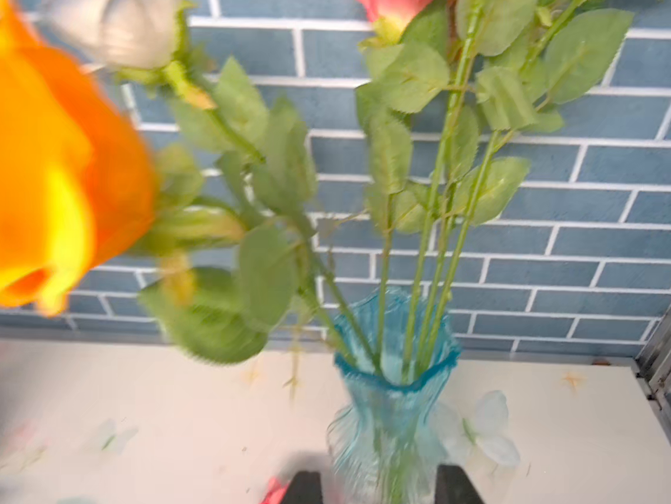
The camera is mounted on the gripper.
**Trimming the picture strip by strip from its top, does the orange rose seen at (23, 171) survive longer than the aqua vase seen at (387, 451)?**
no

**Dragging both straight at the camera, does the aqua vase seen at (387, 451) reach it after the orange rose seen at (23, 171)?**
yes

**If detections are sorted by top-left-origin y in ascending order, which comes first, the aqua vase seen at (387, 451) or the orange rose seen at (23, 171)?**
the orange rose

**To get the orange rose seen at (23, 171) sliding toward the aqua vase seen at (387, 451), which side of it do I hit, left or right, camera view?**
left

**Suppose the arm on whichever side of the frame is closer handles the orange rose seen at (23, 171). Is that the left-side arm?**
yes

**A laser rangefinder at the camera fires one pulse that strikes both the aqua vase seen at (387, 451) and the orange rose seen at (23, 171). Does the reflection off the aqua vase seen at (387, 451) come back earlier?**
no

